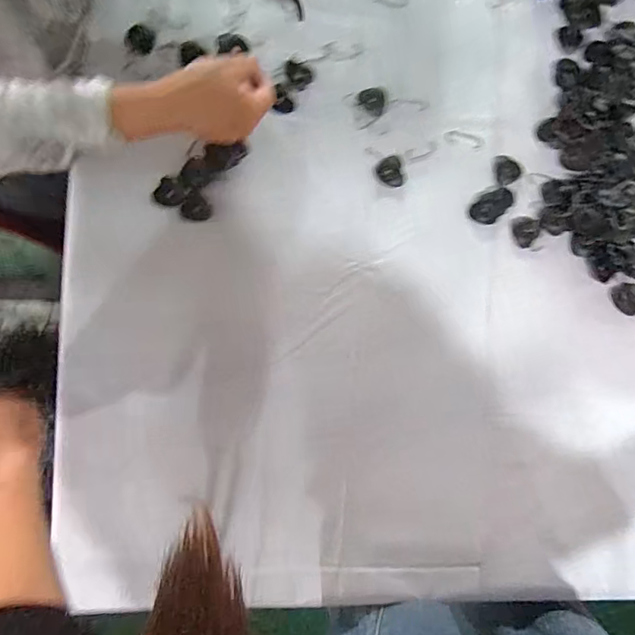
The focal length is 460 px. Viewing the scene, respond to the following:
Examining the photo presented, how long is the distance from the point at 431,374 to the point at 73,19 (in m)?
0.56

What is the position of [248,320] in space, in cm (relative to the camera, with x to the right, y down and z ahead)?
(-7.8, 0.3, 52.6)

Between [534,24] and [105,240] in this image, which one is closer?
[105,240]

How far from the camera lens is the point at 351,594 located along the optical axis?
19.49 inches

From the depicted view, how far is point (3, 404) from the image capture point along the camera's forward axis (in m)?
0.44

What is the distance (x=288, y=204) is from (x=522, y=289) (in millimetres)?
291

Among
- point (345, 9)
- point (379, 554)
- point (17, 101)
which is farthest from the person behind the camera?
point (345, 9)

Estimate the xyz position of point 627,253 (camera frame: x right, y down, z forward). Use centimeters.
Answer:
(36.4, -7.5, 54.4)

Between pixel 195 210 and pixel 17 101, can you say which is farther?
pixel 195 210

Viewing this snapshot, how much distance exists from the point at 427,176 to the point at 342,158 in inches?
4.00

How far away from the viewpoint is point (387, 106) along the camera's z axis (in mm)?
554

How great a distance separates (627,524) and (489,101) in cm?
52.2

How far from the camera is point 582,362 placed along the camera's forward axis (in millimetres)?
543

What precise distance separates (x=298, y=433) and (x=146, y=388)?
17.9 centimetres

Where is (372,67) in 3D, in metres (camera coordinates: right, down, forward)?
(0.066, -0.300, 0.557)

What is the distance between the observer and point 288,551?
0.51 meters

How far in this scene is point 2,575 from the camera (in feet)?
0.99

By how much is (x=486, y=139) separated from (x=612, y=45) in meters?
0.20

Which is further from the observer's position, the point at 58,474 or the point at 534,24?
the point at 534,24

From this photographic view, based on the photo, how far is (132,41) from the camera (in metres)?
0.55

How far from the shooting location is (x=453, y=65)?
0.57 metres

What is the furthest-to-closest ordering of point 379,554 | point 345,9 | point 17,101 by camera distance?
1. point 345,9
2. point 379,554
3. point 17,101

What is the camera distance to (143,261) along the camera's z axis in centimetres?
51.8
